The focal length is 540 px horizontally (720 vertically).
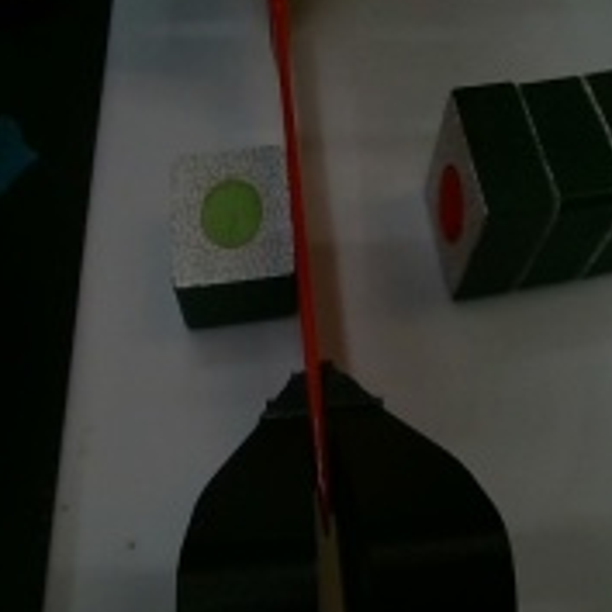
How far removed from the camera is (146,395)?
0.550 feet

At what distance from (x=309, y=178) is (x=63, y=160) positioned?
9.6 centimetres

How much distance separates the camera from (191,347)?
0.174m

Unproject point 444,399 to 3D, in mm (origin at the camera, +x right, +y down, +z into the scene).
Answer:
(44, 22, 168)

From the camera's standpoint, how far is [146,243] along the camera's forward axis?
0.189m

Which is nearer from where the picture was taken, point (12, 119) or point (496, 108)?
point (496, 108)

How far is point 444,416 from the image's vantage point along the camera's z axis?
6.55 inches

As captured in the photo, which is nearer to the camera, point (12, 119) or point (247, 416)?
point (247, 416)

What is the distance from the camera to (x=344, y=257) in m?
0.188

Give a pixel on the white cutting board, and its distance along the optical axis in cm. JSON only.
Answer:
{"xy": [568, 506], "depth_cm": 15.6}

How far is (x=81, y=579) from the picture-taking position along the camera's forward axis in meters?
0.147

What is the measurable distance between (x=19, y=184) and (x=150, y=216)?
0.182 ft

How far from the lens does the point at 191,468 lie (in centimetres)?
15.9

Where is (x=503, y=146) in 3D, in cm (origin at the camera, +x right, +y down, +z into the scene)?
(5.7, -3.5, 15.5)

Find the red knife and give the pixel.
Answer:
(295,171)

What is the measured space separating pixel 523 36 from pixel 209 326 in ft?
0.548

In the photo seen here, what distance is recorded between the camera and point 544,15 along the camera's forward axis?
23.7 centimetres

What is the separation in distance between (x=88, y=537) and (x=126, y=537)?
0.036 ft
